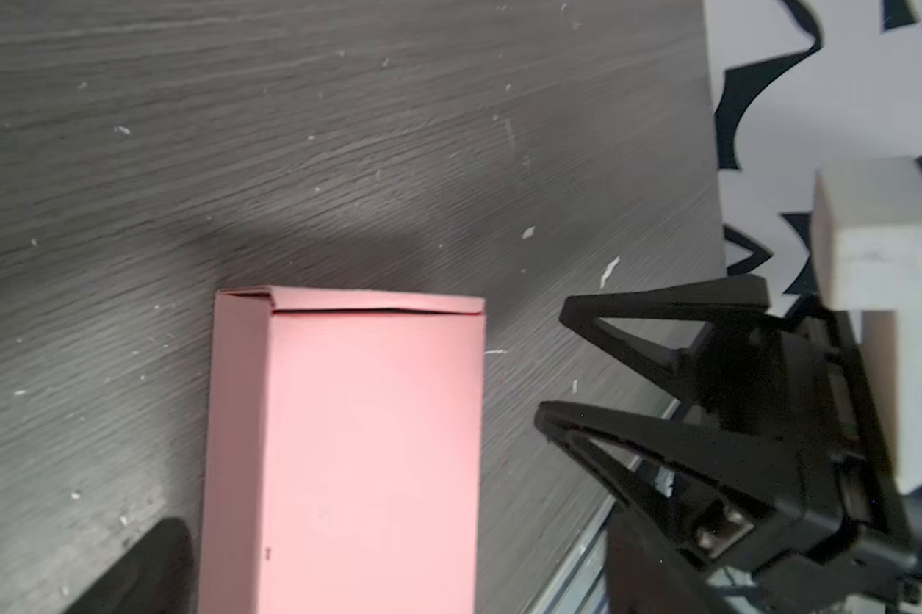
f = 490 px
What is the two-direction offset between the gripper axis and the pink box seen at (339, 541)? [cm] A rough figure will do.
2cm left / 6cm down.
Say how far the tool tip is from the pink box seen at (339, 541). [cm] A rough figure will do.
About 7cm.
